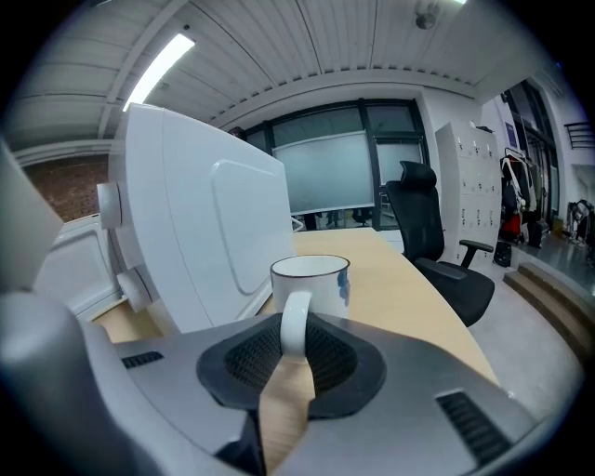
please estimate depth for the surface at (416, 160) Answer: 1.67 meters
From where this photo was taken, how far away is the surface at (328, 134)? Answer: 2.04 meters
How far is the surface at (416, 160) to the surface at (371, 141)? Answer: 0.81 meters
Say the depth of the surface at (354, 143). Answer: 1.91 meters
What distance is the surface at (344, 161) from the camera at? Answer: 2.05 meters
